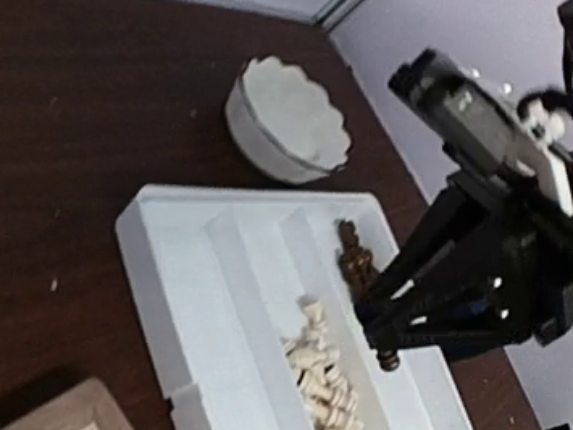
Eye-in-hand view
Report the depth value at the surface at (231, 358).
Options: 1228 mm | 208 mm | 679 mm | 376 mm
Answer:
376 mm
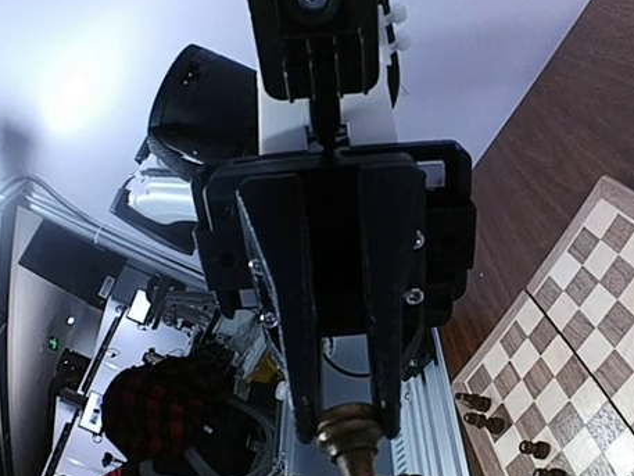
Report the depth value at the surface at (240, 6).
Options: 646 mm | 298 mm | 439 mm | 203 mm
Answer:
646 mm
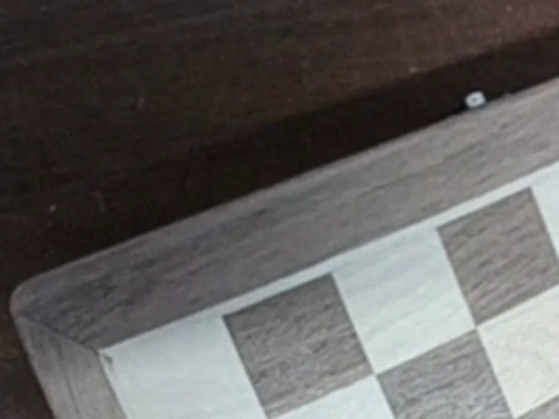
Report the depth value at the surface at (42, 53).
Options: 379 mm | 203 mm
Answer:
203 mm
